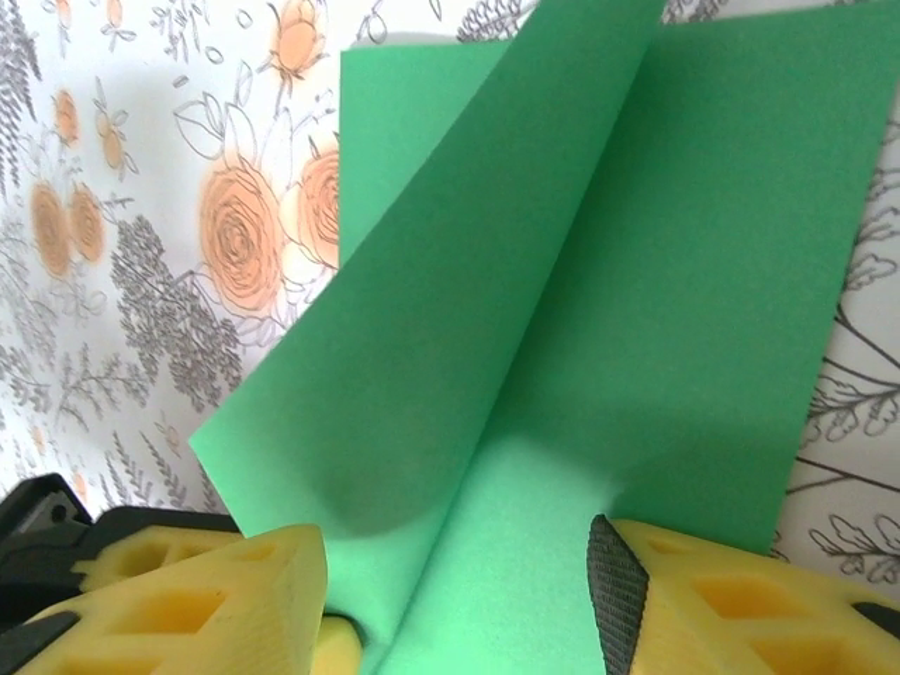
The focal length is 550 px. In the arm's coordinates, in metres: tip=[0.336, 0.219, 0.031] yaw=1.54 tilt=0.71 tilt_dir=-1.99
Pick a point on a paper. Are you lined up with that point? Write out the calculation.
Paper: pixel (563, 281)
Where the gripper would land, going straight down: (509, 510)
Offset right in the image ~ 0.012 m
Offset up in the image ~ 0.044 m
Image right, in the arm's axes = (cos(yaw), sin(yaw)) = (cos(1.54), sin(1.54)) = (0.031, 1.000)
Image up, in the arm's axes = (-sin(yaw), cos(yaw)) = (-1.000, 0.031)
Move = offset right * image right + offset up * image up = 0.012 * (0.031, 1.000) + 0.044 * (-1.000, 0.031) = (-0.044, 0.013) m
Goal = tip + move = (0.336, 0.219) + (-0.044, 0.013) = (0.292, 0.232) m
Distance to move = sqrt((-0.044)**2 + 0.013**2) = 0.046 m
Lined up (within 0.02 m)? 0.046 >= 0.02, so no
